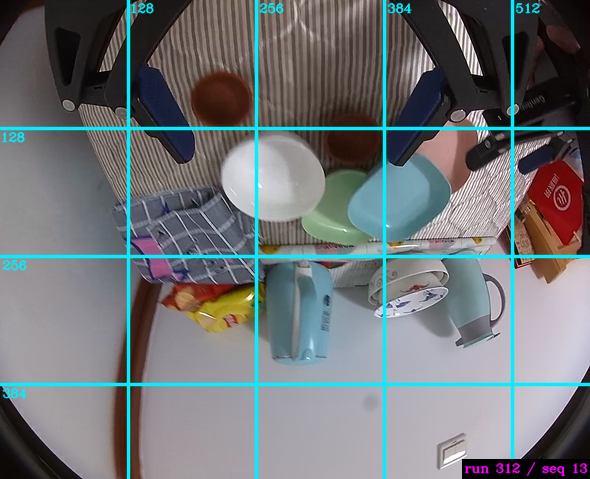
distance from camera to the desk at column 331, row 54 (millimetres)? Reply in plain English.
196 mm, roughly.
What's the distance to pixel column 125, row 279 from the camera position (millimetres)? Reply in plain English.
489 mm or so.
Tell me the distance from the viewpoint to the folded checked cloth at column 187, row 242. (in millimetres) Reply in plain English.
373 mm or so.
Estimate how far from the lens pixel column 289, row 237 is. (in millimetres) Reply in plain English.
It's 424 mm away.
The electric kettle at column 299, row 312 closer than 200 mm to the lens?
No
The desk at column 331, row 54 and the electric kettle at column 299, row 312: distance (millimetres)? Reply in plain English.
360 mm
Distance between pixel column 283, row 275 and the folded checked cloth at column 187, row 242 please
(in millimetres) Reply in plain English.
About 196 mm.
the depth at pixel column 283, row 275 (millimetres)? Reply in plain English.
It's about 445 mm away.
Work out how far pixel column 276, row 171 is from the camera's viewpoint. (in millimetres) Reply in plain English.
300 mm from the camera.
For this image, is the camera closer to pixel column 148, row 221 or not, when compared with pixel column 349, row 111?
No
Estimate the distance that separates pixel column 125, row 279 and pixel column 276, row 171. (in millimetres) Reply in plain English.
About 516 mm apart.
